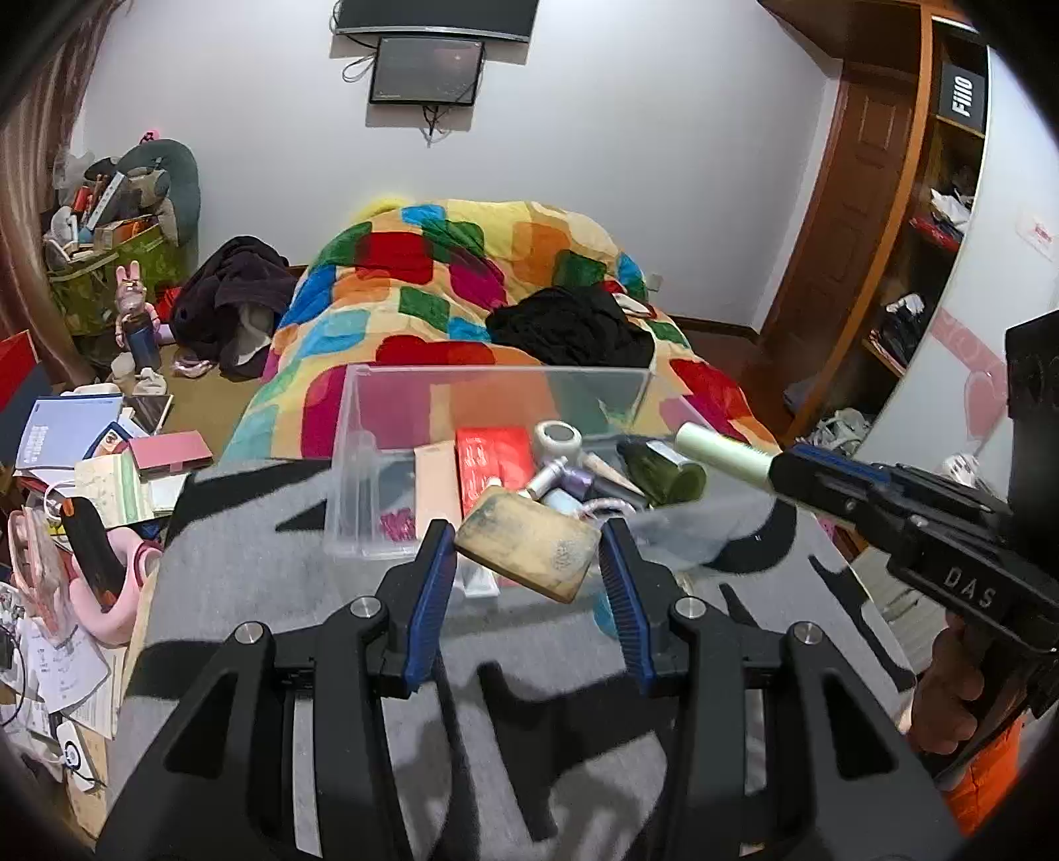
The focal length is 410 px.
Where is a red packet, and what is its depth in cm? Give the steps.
Location: (494, 457)
Opposite edges: (458, 472), (535, 464)
Apparent size = √((535 - 458)² + (472 - 464)²) = 77 px
Real size ≈ 5.5 cm
Depth = focal length × real size / apparent size = 410 × 5.5 / 77 = 29.3 cm
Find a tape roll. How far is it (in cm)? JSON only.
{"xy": [558, 434], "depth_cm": 33.2}
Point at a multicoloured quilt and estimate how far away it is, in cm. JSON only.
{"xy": [457, 265], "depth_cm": 77.3}
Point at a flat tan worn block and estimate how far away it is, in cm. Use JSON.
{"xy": [527, 550], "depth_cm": 11.2}
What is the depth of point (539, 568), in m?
0.109
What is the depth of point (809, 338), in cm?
184.0
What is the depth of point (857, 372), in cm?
121.9
